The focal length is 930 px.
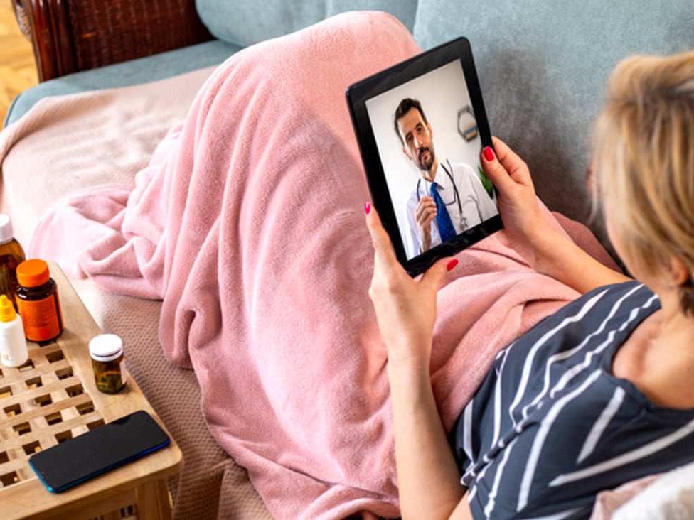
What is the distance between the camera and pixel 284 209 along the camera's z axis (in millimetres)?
1248

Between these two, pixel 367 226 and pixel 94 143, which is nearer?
pixel 367 226

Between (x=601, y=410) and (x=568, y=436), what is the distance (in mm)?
38

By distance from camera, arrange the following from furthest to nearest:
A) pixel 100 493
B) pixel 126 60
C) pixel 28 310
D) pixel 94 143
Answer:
pixel 126 60 → pixel 94 143 → pixel 28 310 → pixel 100 493

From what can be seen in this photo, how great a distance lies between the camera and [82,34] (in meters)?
2.16

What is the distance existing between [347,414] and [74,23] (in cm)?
136

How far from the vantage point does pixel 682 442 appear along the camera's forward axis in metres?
0.82

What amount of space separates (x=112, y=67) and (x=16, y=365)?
1.14 m

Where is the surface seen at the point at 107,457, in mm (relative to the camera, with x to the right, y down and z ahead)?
(-273, 227, 1078)

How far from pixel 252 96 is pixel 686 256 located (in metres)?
0.73

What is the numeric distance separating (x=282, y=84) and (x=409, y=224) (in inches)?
12.7

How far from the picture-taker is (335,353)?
3.88 ft

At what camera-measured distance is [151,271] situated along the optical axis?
146 cm

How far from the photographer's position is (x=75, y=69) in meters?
2.20

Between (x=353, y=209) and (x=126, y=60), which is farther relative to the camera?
(x=126, y=60)

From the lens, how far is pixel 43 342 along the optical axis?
1.27 m

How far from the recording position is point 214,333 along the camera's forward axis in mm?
1358

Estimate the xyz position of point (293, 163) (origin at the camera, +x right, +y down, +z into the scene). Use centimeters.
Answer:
(-7, -13, 126)

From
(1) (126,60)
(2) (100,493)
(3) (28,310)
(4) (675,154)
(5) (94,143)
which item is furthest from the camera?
(1) (126,60)

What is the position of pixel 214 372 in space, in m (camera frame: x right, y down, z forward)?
(-0.19, 0.16, 1.33)

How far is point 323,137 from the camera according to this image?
127cm

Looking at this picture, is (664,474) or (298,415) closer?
(664,474)

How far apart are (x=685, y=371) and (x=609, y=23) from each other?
664 millimetres
